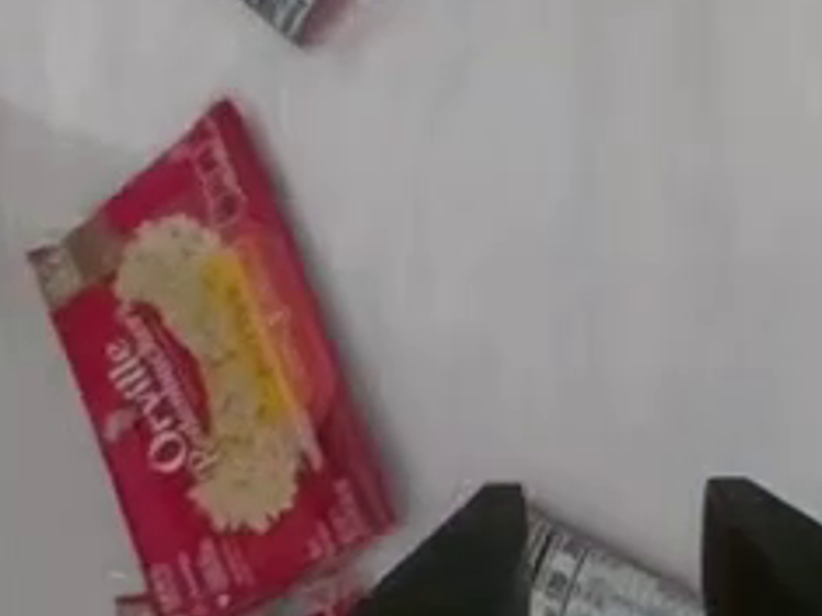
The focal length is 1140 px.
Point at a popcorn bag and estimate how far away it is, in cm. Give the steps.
Position in the image: (239, 453)
Edges: (131, 183), (287, 588)
Span in pixels = √((287 − 131)² + (588 − 183)²) = 434 px
Real span ≈ 15.4 cm
Distance from the camera = focal length × real span / span in pixels = 1140 × 15.4 / 434 = 40.5 cm
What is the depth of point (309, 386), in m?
0.369
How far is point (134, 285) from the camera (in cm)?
40.3
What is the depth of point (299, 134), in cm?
38.7
